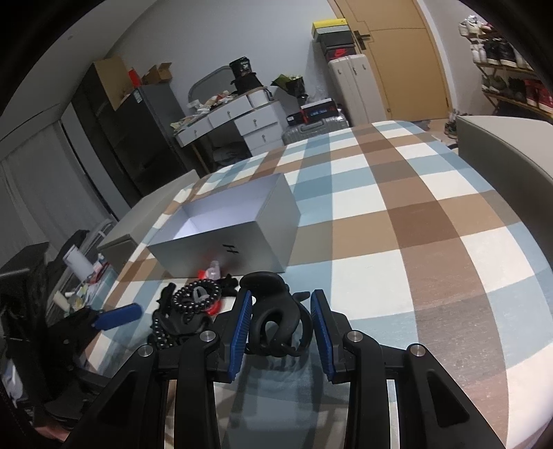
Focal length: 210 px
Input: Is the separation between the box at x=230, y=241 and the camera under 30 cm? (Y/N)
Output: Y
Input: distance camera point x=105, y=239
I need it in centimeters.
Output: Somewhere near 62.7 cm.
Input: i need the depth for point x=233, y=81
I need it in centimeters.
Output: The camera is 136.8 cm from point x=233, y=81.
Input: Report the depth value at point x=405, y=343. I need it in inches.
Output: Roughly 4.4 in.
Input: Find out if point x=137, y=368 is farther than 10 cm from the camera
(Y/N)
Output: N
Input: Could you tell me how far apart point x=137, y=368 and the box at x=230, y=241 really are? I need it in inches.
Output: Roughly 6.1 in.
